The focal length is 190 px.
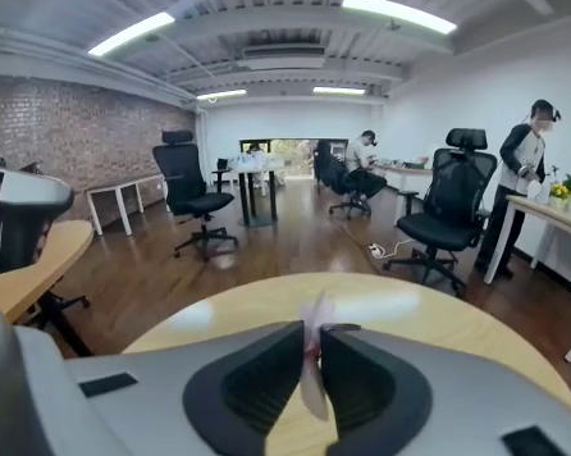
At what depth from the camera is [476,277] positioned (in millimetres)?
1138

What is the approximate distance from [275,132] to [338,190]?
3465mm

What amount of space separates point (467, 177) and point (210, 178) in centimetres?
607.0

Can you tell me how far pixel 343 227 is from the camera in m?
2.297

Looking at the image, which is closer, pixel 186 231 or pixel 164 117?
pixel 186 231

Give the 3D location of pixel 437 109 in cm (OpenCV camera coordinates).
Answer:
(250.7, -204.7, 238.0)

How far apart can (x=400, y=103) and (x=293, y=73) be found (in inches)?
101.97

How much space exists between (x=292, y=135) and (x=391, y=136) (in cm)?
262.5

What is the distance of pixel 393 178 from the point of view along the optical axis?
166.54 inches

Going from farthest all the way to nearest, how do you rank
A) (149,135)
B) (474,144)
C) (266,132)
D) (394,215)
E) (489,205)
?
(266,132)
(149,135)
(394,215)
(489,205)
(474,144)

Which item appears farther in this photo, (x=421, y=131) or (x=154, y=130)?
(x=154, y=130)

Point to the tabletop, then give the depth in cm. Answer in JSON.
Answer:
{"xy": [439, 306], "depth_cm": 23.7}

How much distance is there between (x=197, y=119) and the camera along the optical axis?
5.137 m

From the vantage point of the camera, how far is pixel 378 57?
281.9 centimetres

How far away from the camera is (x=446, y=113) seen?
86.30 inches

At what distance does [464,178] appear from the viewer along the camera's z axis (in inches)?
41.42

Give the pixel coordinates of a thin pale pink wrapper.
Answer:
(315, 334)

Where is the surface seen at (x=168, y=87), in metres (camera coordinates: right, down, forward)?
(-2.591, -2.960, 3.373)

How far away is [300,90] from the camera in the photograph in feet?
14.482
